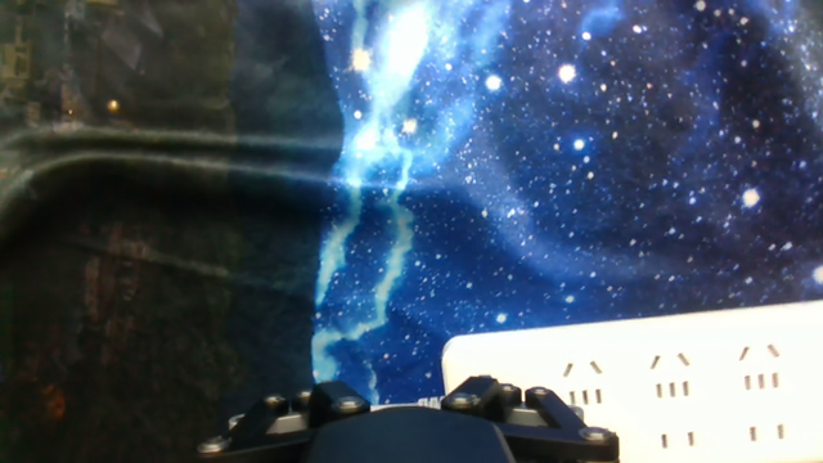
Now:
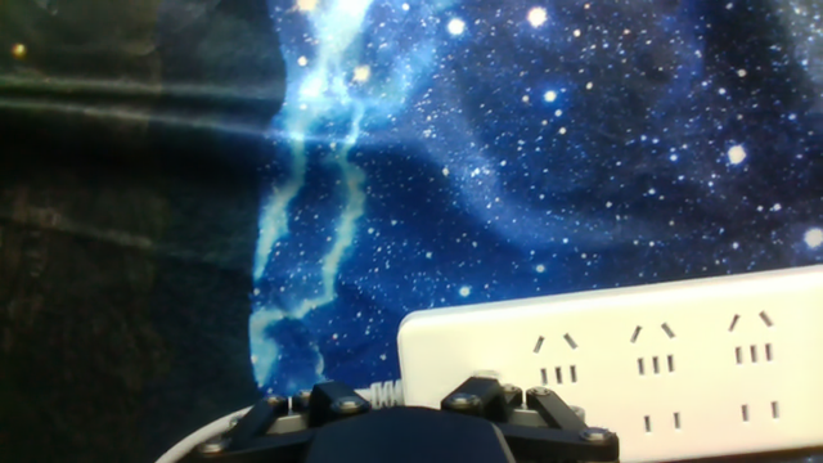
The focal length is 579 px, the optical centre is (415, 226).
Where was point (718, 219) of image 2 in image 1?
[733, 256]
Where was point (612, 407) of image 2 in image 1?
[633, 425]
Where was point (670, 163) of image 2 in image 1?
[689, 206]
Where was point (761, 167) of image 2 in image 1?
[774, 209]
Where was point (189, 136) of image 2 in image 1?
[260, 181]
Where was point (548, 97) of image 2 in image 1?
[577, 145]
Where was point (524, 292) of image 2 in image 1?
[554, 320]
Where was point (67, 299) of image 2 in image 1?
[155, 320]
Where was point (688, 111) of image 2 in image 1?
[706, 157]
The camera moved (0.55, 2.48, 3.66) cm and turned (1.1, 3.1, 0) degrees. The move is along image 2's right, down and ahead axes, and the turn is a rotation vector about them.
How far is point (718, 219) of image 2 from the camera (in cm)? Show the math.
Match in image 1: (733, 256)
Lens distortion: small
Without the rotation = (733, 256) rotated by (-1.1, -3.1, 0) degrees = (694, 266)
Disparity in y = 266 - 219 = 47 px
Pixels from centre = 266 - 226 = 40 px
Depth = (focal length × move down - pixels from centre × move ahead) / disparity = (579 × 2.48 - 40 × 3.66) / 47 = (1435.92 - 146.4) / 47 = 1289.52 / 47 = 27.4 cm
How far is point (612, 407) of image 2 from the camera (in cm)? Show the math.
Match in image 1: (633, 425)
Lens distortion: small
Without the rotation = (633, 425) rotated by (-1.1, -3.1, 0) degrees = (599, 434)
Disparity in y = 434 - 407 = 27 px
Pixels from centre = 434 - 226 = 208 px
Depth = (focal length × move down - pixels from centre × move ahead) / disparity = (579 × 2.48 - 208 × 3.66) / 27 = (1435.92 - 761.28) / 27 = 674.64 / 27 = 25.0 cm
